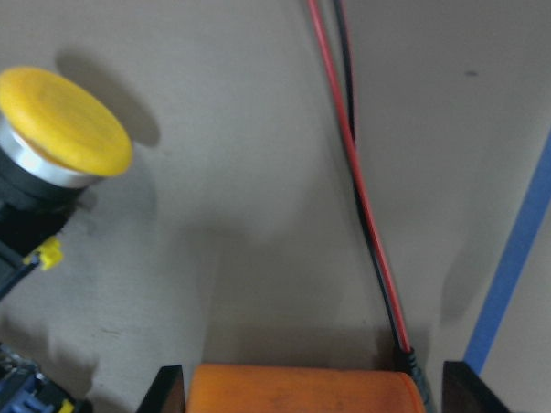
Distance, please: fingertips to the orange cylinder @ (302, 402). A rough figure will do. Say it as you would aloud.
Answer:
two centimetres
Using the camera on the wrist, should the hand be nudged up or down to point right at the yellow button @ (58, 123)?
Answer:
up
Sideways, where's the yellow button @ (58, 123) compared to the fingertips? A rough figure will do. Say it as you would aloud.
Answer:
left seven centimetres
